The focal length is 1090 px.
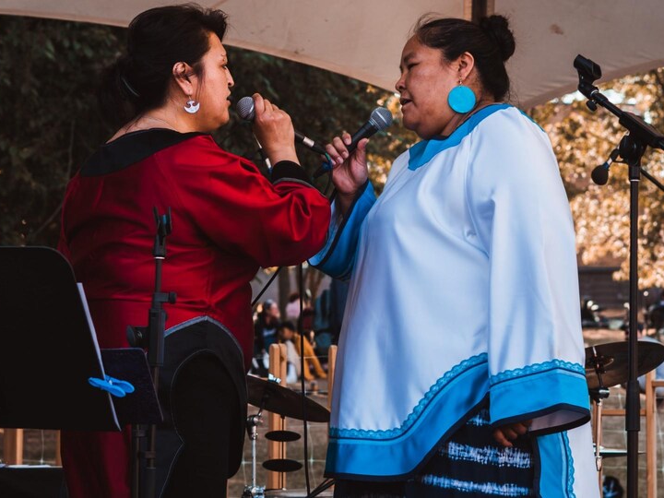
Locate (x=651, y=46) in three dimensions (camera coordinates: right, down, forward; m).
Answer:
(1.50, -0.95, 5.16)

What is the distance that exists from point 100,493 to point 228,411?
367 millimetres

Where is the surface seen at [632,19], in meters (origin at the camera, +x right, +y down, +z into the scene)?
(1.37, -1.05, 5.02)

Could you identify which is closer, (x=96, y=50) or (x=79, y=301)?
(x=79, y=301)

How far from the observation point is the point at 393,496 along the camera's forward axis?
8.50 feet

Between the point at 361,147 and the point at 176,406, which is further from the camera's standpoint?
the point at 361,147

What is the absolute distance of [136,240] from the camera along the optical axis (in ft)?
8.65

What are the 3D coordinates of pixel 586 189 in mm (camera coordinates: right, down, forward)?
(5403, -1261, 23250)

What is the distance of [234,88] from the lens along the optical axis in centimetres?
1078

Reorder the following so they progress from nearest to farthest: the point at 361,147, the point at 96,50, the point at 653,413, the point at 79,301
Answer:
the point at 79,301 → the point at 361,147 → the point at 653,413 → the point at 96,50

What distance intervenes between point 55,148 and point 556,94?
5.96 meters

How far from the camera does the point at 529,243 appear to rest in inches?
99.3

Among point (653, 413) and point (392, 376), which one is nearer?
point (392, 376)

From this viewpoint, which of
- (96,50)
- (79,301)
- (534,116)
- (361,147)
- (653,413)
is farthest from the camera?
(534,116)

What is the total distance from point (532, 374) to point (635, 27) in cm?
305

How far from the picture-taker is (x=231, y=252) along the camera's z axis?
106 inches

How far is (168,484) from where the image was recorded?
2.51m

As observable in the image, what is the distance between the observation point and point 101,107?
299 cm

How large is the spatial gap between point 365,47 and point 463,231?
285 centimetres

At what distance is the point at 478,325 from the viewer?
8.46ft

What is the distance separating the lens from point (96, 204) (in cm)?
270

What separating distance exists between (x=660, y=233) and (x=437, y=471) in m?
19.1

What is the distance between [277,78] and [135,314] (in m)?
9.11
